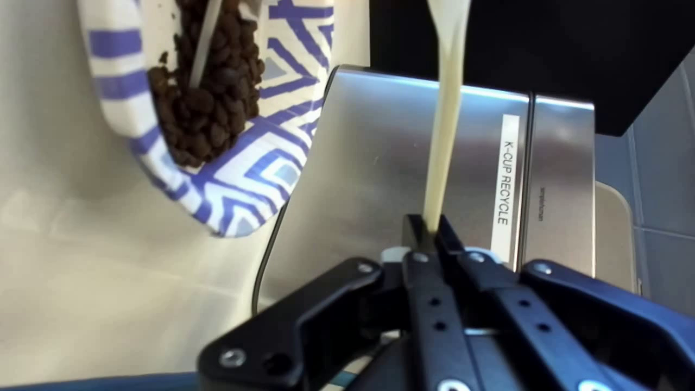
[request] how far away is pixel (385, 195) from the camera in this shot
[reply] 28.5 cm
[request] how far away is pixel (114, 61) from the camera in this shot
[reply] 8.2 cm
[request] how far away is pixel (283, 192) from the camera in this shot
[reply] 19.3 cm
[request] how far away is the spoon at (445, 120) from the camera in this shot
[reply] 12.0 cm
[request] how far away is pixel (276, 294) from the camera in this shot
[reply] 26.2 cm
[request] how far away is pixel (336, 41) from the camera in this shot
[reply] 33.9 cm
